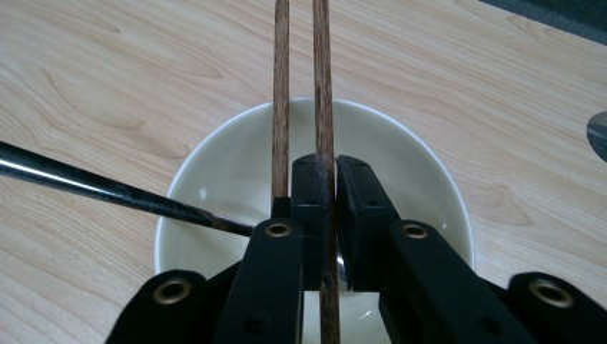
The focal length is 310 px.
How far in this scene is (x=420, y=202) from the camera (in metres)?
0.146

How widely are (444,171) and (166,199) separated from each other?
112 millimetres

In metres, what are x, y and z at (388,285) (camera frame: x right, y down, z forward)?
(0.021, 0.028, 0.076)

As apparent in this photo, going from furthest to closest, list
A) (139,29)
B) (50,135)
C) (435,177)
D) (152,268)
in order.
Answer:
(139,29), (50,135), (152,268), (435,177)

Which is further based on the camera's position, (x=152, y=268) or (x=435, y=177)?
(x=152, y=268)

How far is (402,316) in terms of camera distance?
6.7 centimetres

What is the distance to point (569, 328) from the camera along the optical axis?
50 millimetres

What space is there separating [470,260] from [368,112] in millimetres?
73

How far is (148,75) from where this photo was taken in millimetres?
235

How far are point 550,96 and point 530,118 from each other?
28mm

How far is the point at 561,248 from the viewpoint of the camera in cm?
18.8

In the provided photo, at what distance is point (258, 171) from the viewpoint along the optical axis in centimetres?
16.4

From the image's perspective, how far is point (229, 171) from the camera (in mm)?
148

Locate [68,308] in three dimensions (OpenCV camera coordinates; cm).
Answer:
(-13.1, 7.6, 17.2)

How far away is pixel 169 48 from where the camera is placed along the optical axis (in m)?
0.246

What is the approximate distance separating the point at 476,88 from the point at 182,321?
0.253 m

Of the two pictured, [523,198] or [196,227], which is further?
[523,198]

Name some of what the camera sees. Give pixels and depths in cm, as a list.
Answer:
- black utensil [108,188]: 10.8 cm
- white bowl [431,172]: 13.4 cm
